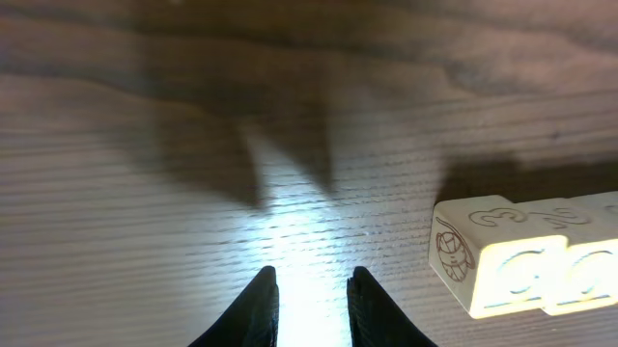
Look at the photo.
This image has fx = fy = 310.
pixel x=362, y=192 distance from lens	11.7 cm
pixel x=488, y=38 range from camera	10.3 cm
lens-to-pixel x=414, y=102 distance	10.7 cm
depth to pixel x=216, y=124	10.0 cm
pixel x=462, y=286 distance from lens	10.8 cm
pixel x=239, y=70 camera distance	9.6 cm
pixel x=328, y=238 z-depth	12.2 cm
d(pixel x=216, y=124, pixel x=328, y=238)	5.9 cm
